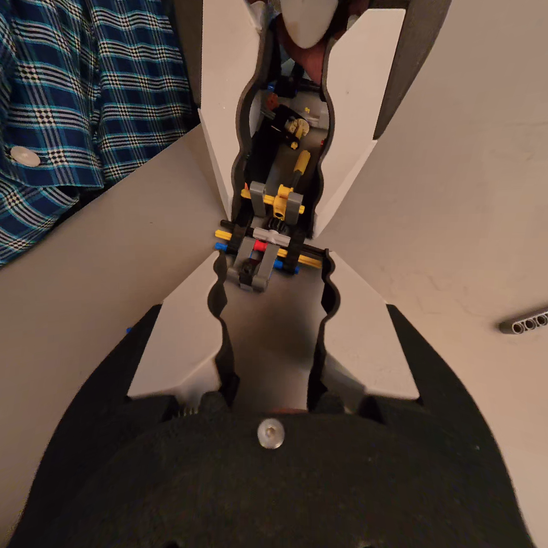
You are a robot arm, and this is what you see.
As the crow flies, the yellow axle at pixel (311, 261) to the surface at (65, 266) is 16.3 cm.
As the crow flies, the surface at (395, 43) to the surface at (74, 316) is 21.4 cm.
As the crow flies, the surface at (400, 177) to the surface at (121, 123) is 22.3 cm.
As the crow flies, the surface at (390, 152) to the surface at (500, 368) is 16.0 cm.
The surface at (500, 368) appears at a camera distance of 14.0 cm.
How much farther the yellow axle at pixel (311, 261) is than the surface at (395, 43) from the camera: 6.0 cm.
